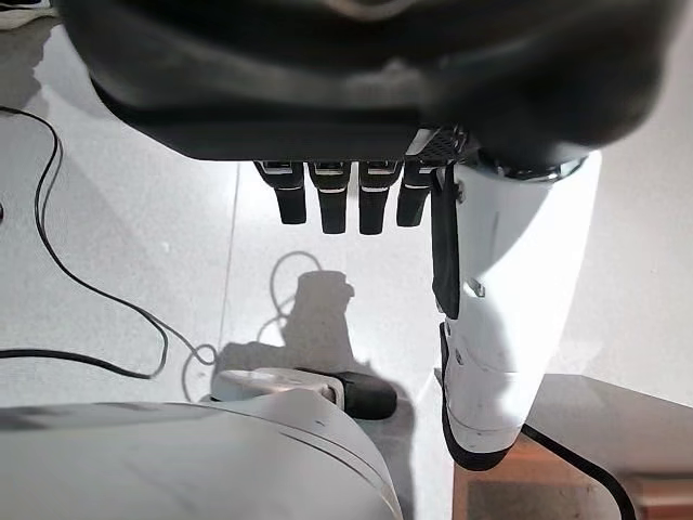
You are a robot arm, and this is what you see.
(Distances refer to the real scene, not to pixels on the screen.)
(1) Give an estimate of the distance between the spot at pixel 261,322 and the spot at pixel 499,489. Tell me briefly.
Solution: approx 45.5 centimetres
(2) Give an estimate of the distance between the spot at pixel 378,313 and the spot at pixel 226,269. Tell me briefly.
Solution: approx 26.9 centimetres
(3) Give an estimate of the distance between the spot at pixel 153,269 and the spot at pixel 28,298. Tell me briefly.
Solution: approx 18.8 centimetres
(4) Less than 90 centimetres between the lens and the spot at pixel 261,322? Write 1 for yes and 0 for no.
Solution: 1
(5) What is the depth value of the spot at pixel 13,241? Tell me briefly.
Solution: That's 57.1 centimetres.
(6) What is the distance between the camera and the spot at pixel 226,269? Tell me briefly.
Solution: Around 59.6 centimetres.
